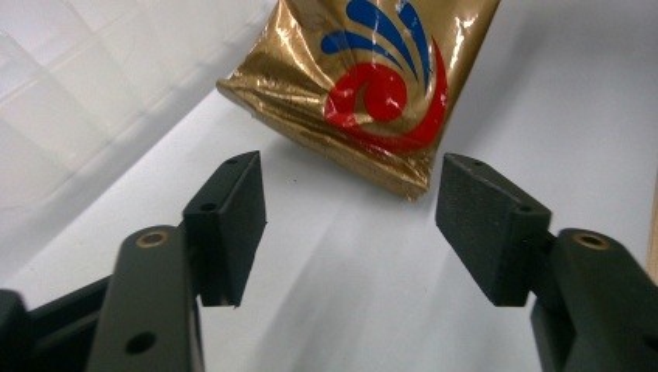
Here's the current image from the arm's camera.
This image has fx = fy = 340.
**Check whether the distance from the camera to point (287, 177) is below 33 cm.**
Yep

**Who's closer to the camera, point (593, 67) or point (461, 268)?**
Point (461, 268)

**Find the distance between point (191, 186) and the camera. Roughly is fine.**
16 cm

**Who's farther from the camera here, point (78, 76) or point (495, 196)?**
Point (78, 76)

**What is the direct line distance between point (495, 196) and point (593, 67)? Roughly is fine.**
18 cm

